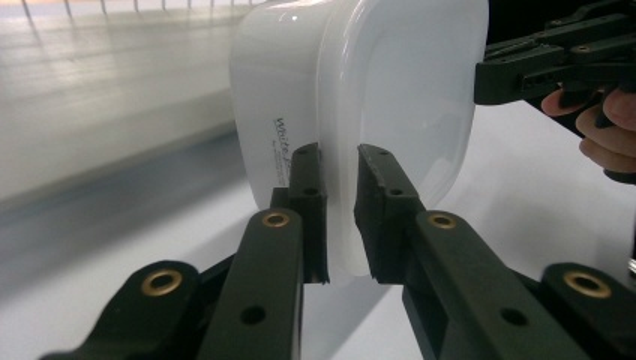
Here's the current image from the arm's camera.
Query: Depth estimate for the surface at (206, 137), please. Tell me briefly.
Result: The camera is 22.3 cm from the surface at (206, 137).
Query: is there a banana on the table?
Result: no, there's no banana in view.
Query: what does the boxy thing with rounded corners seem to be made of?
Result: smooth, shiny plastic
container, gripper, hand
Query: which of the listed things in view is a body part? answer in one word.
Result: hand
